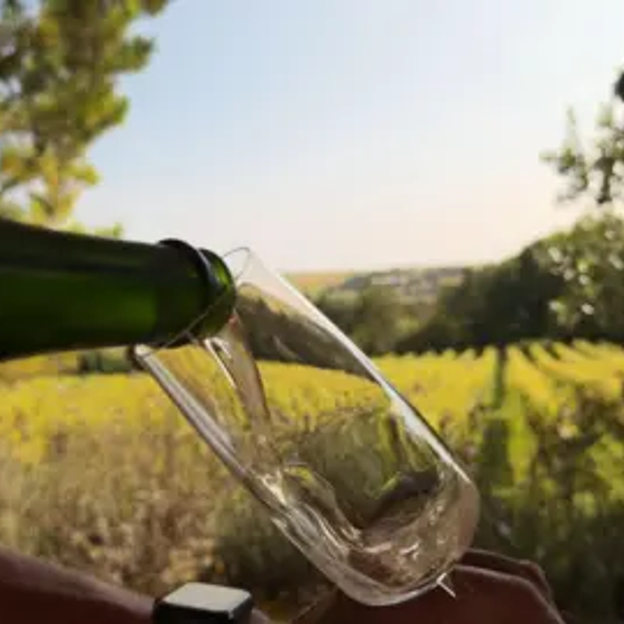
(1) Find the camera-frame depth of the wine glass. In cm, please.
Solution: ~62.2 centimeters
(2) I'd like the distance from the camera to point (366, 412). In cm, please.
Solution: ~62.3 centimeters
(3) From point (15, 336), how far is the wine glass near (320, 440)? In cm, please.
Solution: ~10.3 centimeters
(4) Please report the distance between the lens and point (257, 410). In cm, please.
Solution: ~62.1 centimeters
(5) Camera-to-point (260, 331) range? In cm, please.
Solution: ~62.5 centimeters
